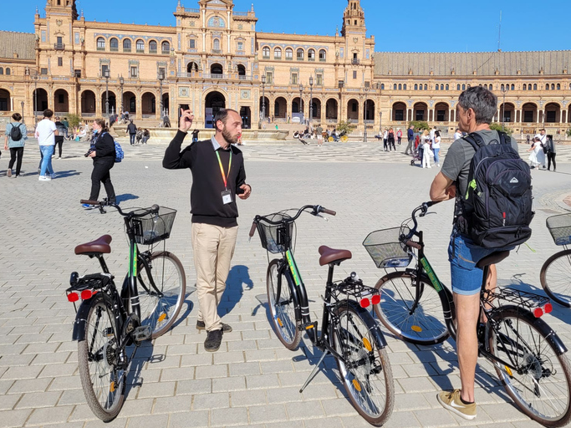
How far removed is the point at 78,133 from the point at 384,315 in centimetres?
4828

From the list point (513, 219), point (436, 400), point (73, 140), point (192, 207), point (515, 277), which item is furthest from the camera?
point (73, 140)

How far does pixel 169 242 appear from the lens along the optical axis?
27.5ft

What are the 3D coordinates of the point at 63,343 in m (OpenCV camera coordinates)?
(-1.87, 1.09, 4.47)

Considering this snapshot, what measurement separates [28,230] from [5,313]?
430 cm

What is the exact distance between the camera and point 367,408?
10.9ft

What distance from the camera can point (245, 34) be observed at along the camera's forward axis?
7534cm

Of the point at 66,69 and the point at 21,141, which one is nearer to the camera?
the point at 21,141

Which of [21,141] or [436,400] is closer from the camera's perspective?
[436,400]

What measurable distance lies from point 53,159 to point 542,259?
2313 cm

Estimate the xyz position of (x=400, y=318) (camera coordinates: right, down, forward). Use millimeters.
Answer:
(1037, 950, 4719)

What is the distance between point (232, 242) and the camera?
4476 millimetres

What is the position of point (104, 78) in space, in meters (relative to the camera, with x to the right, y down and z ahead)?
(-26.28, -19.69, 76.57)

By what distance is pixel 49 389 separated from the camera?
3.67 m

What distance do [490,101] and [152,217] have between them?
273cm

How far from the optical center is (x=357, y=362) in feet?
11.1

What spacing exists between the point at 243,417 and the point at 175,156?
209 centimetres

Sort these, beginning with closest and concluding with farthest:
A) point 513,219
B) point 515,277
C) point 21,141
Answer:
1. point 513,219
2. point 515,277
3. point 21,141

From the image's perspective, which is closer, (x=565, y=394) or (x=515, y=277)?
(x=565, y=394)

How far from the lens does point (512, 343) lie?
3.36m

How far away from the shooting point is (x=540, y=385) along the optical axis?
3241 millimetres

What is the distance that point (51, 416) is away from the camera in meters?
3.33

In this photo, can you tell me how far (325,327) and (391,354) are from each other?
0.88 m
